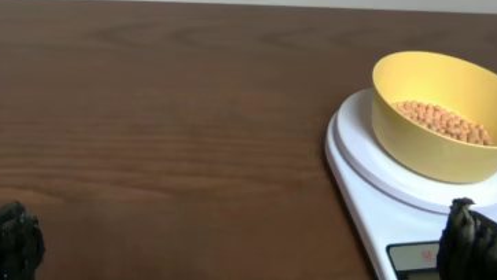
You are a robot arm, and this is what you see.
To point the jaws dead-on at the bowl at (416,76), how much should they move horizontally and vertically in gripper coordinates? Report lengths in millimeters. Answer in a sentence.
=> To center the bowl at (416,76) on the tool axis, the gripper moves 148 mm to the right and 95 mm down.
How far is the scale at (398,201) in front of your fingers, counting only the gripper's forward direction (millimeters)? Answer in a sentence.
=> That'd be 173 mm.
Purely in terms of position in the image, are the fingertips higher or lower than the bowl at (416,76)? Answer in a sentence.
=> The fingertips are lower in the image.
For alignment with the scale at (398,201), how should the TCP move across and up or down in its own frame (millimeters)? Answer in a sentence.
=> Move 109 mm to the right and 144 mm down.
